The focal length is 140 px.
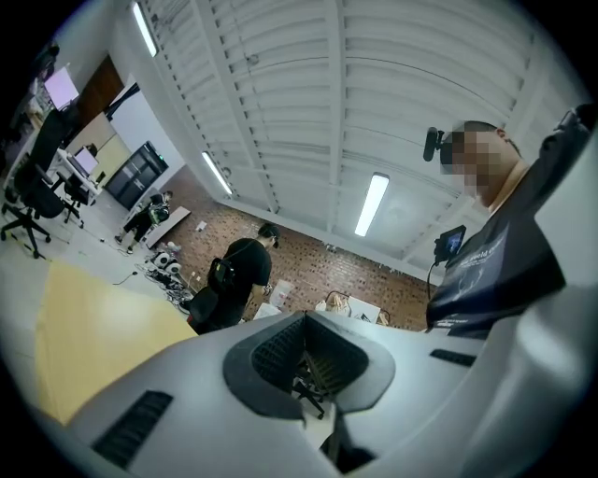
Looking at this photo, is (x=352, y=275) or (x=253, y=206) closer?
(x=352, y=275)

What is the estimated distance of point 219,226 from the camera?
359.6cm

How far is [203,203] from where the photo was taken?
419.4 cm

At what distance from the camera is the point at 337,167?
1719 mm

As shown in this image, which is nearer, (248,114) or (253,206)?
(248,114)

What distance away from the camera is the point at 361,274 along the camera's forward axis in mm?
2584

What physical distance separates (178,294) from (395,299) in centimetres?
404.4

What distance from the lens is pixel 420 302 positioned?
2.136m

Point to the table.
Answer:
(85, 326)

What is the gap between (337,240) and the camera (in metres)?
2.992

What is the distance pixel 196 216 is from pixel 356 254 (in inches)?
190.06

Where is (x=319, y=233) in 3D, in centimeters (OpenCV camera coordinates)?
(36.9, -13.7, 312.0)

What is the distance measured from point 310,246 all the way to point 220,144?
295.8cm

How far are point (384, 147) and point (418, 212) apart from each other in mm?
1128

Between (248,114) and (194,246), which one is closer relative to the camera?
(248,114)

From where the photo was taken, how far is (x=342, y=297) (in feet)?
6.739

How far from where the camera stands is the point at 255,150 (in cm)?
220.6

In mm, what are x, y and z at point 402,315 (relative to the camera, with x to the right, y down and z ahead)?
(1832, 1385, 2098)
